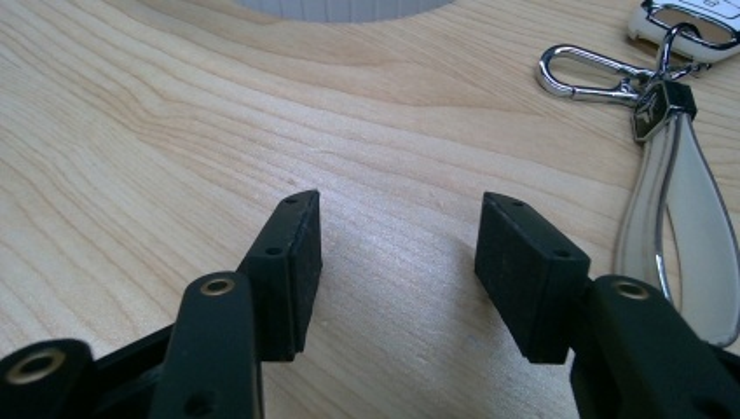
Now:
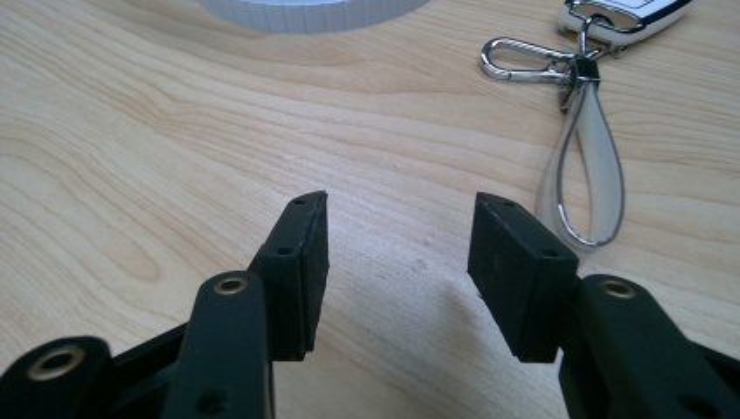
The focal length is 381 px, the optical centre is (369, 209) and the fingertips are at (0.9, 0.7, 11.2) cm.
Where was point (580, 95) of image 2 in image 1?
[672, 128]
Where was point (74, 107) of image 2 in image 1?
[38, 100]
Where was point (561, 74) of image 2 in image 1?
[635, 95]
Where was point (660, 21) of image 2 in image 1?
out of view
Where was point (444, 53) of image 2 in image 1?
[492, 58]
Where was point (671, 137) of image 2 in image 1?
out of view
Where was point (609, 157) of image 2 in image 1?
[711, 215]
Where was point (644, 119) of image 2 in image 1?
[735, 158]
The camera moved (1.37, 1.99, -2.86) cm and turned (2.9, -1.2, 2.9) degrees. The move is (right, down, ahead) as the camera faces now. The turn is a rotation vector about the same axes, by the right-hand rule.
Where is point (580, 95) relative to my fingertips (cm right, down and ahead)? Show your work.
In image 1: (672, 128)
Lens distortion: small
Without the rotation = (672, 128) rotated by (-2.9, 1.2, -2.9) degrees = (678, 131)
Shift in x = 678 − 580 = 98 px
Pixels from centre = 678 − 369 = 309 px
Depth = (focal length × move right − pixels from centre × move ahead) ÷ shift = (381 × 1.37 − 309 × (-2.86)) ÷ 98 = (521.97 − (-883.74)) ÷ 98 = 1405.71 ÷ 98 = 14.3 cm
Right of the camera = (x − centre x) × depth ÷ focal length = (580 − 369) × 14.3 ÷ 381 = 7.9 cm
Down from the camera = (y − centre y) × depth ÷ focal length = (95 − 209) × 14.3 ÷ 381 = -4.3 cm
Offset = (right, down, depth) − fingertips = (7.9, -4.3, 14.3) − (0.9, 0.7, 11.2) = (7.0, -5.0, 3.1) cm
Would the fingertips close on that exact spot? no
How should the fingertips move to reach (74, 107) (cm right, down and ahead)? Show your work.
In image 1: (38, 100)
Lens distortion: small
Without the rotation = (38, 100) rotated by (-2.9, 1.2, -2.9) degrees = (51, 138)
Shift in y = 138 − 107 = 31 px
Pixels from centre = 138 − 209 = -71 px
Depth = (focal length × move down − pixels from centre × move ahead) ÷ shift = (381 × 1.99 − (-71) × (-2.86)) ÷ 31 = (758.19 − 203.06) ÷ 31 = 555.13 ÷ 31 = 17.9 cm
Right of the camera = (x − centre x) × depth ÷ focal length = (74 − 369) × 17.9 ÷ 381 = -13.9 cm
Down from the camera = (y − centre y) × depth ÷ focal length = (107 − 209) × 17.9 ÷ 381 = -4.8 cm
Offset = (right, down, depth) − fingertips = (-13.9, -4.8, 17.9) − (0.9, 0.7, 11.2) = (-14.8, -5.5, 6.7) cm
Would the fingertips close on that exact spot? no
